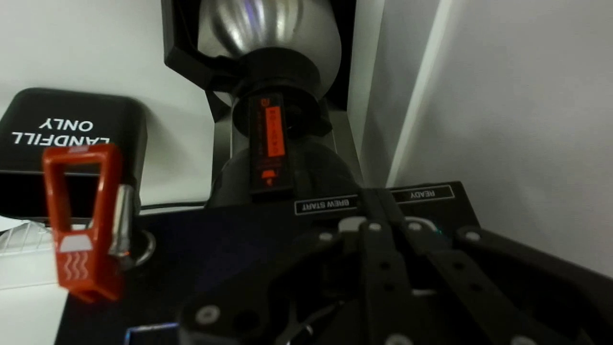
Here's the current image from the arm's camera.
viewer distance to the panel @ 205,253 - 0.184 meters
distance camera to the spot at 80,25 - 0.451 meters
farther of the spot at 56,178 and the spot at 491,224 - the spot at 491,224
